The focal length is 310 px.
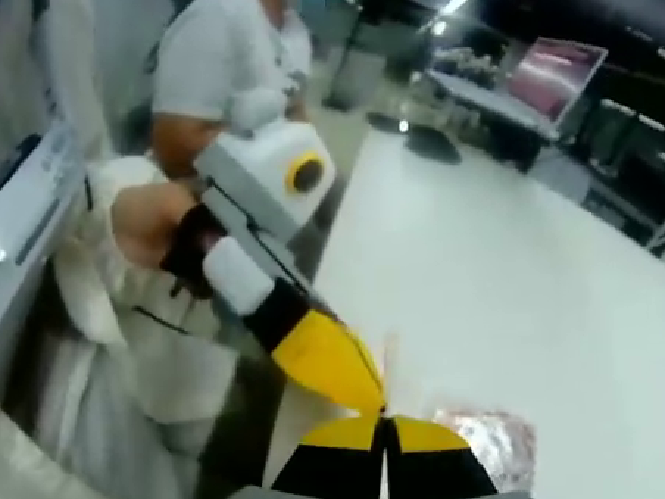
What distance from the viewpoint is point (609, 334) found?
0.25 m

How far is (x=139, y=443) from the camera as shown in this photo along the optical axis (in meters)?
0.20

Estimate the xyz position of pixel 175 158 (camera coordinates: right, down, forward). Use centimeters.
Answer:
(-24.0, -14.0, 42.0)

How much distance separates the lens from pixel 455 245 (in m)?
0.30

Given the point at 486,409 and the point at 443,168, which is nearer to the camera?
the point at 486,409

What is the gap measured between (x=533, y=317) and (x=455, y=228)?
5.09 inches

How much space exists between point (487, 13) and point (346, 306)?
4.15 metres

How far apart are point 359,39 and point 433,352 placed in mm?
3928

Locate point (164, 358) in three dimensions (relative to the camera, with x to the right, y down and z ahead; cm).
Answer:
(-18.3, 11.0, 28.6)

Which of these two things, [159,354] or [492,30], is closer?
[159,354]

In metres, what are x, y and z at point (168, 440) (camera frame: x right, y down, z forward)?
(-0.173, 0.185, 0.242)

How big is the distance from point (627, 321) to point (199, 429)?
55.8 centimetres

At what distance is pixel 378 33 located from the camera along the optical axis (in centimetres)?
305.9

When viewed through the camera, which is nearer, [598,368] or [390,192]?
[598,368]

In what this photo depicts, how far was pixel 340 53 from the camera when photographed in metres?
3.18

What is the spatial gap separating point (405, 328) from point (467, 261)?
0.397 ft

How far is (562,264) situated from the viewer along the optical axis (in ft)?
1.12

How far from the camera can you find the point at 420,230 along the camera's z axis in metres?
0.30

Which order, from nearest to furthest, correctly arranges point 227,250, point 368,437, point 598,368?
point 368,437 < point 227,250 < point 598,368

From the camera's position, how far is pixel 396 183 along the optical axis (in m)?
0.38

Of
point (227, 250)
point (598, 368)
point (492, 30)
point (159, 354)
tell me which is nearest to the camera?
point (227, 250)

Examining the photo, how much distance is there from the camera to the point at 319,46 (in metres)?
3.18

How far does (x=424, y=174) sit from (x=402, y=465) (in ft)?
1.34
